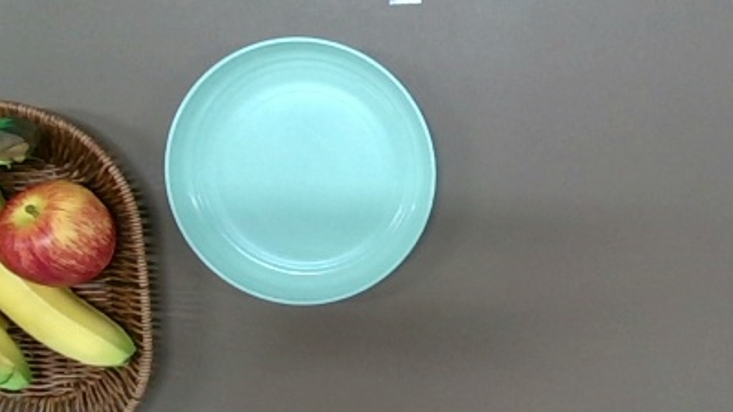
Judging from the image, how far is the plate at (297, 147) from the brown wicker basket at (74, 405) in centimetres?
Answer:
approximately 27.3 cm
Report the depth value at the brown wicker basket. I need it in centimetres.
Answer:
approximately 55.9 cm
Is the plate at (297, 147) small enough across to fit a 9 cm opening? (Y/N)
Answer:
N
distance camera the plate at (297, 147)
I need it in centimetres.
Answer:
approximately 53.5 cm
